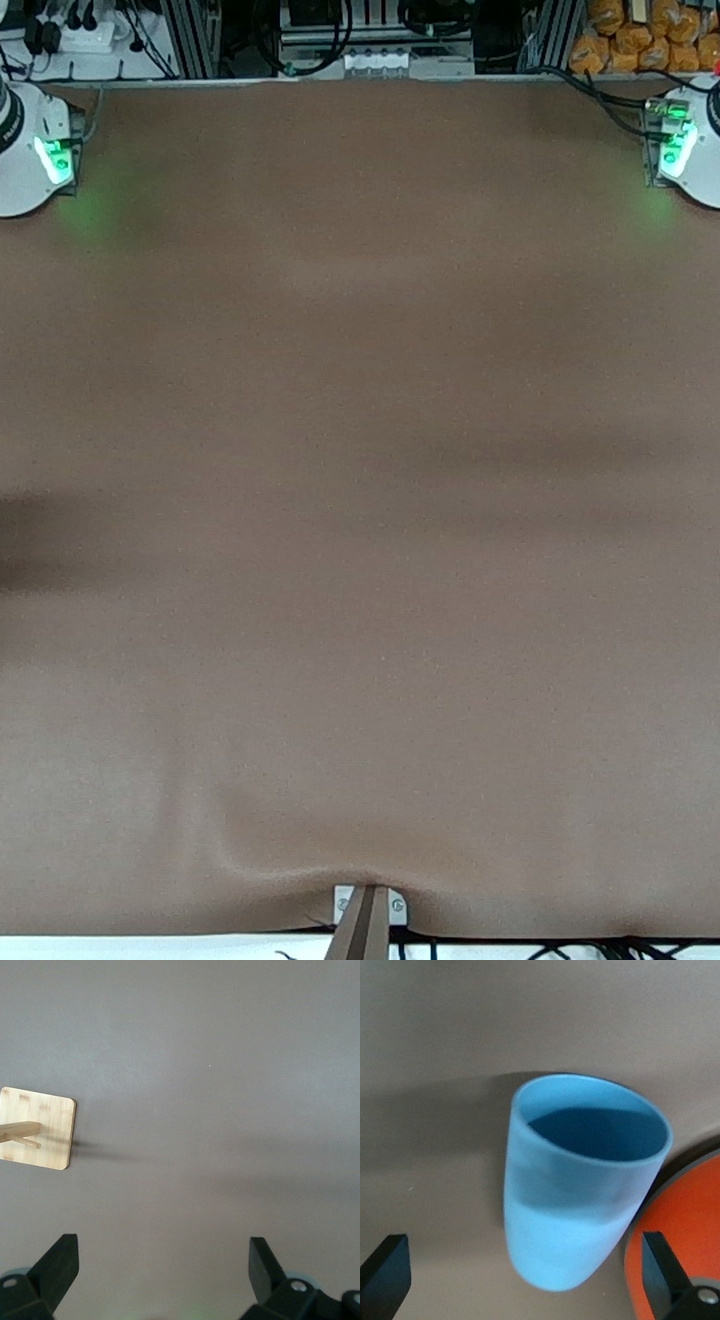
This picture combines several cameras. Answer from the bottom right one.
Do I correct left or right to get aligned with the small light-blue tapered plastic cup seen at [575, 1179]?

right

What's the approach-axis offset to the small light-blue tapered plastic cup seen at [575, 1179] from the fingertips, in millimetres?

6 millimetres

